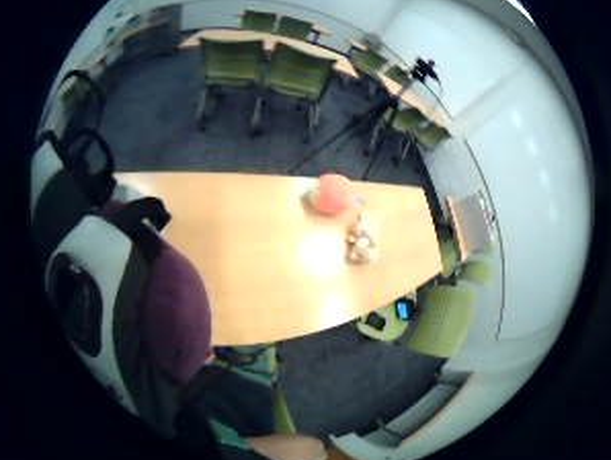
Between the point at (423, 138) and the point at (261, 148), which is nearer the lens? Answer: The point at (261, 148) is the nearer one.
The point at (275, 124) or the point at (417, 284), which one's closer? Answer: Going with the point at (417, 284).
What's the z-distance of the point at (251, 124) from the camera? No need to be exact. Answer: 4 ft.
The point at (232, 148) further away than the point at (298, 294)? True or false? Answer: true
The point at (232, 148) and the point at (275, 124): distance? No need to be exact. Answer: About 2 ft apart.
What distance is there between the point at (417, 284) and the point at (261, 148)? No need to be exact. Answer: About 5 ft apart.
